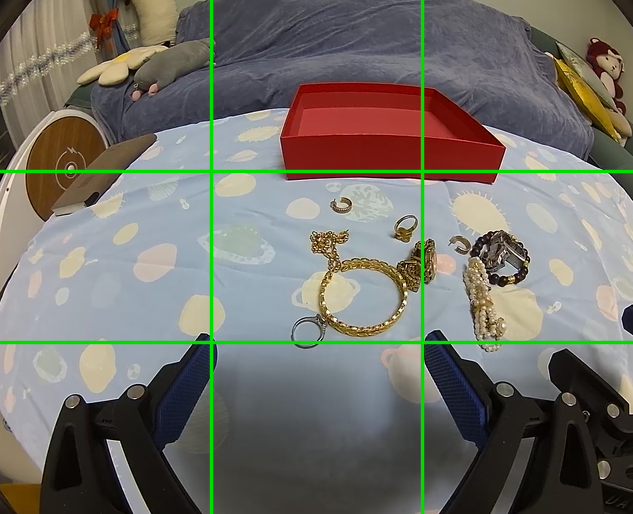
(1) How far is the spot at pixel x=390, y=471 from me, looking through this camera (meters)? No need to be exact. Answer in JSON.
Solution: {"value_m": 0.10}
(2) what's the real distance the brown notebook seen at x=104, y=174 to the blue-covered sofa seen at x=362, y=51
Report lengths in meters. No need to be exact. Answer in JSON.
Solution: {"value_m": 1.07}
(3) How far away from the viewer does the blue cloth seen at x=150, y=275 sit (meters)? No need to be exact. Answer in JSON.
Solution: {"value_m": 0.19}
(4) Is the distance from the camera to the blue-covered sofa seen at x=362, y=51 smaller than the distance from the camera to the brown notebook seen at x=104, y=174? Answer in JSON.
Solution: {"value": false}
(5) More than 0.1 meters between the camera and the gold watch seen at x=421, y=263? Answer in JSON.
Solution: {"value": true}
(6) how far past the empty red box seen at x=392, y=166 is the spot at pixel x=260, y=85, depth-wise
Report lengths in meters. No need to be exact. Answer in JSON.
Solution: {"value_m": 0.49}
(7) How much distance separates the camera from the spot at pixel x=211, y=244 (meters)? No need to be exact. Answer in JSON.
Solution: {"value_m": 0.21}
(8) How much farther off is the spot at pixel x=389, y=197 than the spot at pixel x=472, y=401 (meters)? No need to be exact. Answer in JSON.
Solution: {"value_m": 0.17}
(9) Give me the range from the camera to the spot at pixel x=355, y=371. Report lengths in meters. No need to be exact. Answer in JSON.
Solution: {"value_m": 0.14}
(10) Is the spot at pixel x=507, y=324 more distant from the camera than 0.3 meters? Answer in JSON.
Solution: {"value": false}
